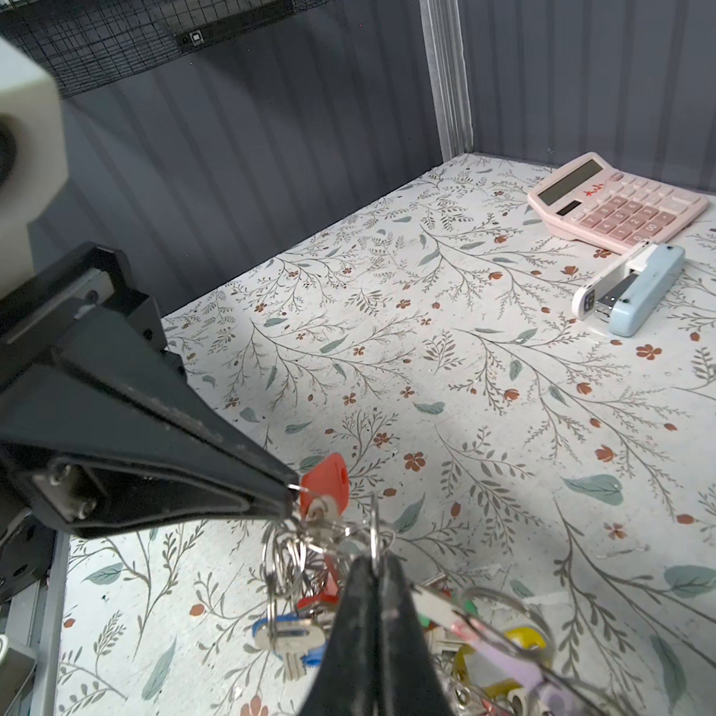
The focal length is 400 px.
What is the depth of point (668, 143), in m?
0.494
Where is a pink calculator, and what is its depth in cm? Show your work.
Position in the image: (603, 207)
Endpoints: (542, 181), (675, 233)
Apparent size = √((675 - 542)² + (233 - 181)²) = 143 px
Real size ≈ 14.9 cm
Depth = focal length × real size / apparent size = 400 × 14.9 / 143 = 41.7 cm
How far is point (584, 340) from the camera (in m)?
0.342
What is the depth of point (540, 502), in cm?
25.6
